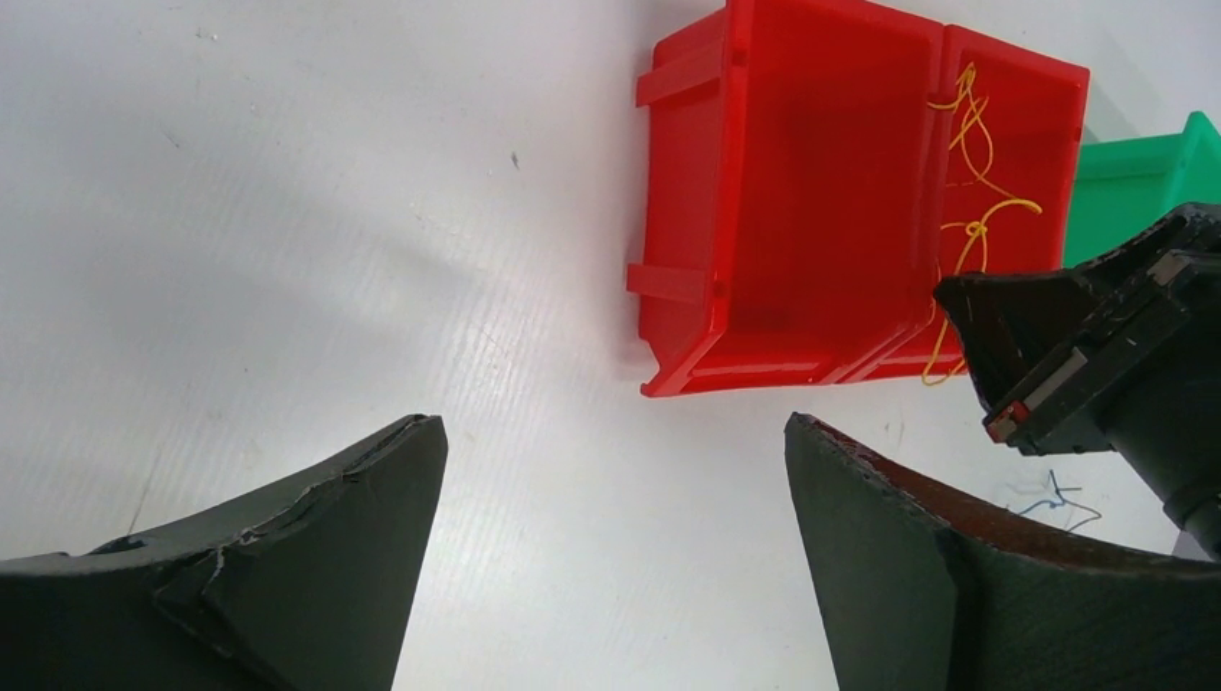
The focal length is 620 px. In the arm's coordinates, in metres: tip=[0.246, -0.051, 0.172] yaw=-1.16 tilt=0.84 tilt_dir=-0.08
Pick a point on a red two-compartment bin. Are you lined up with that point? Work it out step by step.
Red two-compartment bin: pixel (807, 195)
Where the gripper would land, going straight down: (454, 350)
Offset right in the picture ≈ 0.200 m
Offset up in the picture ≈ 0.079 m
Picture right, in the arm's axes = (cos(yaw), sin(yaw)) = (cos(-1.16), sin(-1.16)) = (0.399, -0.917)
Picture up, in the arm's axes = (-sin(yaw), cos(yaw)) = (0.917, 0.399)
Move = offset right × picture right + offset up × picture up = 0.200 × (0.399, -0.917) + 0.079 × (0.917, 0.399) = (0.152, -0.152) m
New position = tip + move = (0.246, -0.051) + (0.152, -0.152) = (0.398, -0.203) m
Length of the move = √(0.152² + (-0.152)²) = 0.215 m
Lined up (within 0.02 m)? 0.215 ≥ 0.02, so no
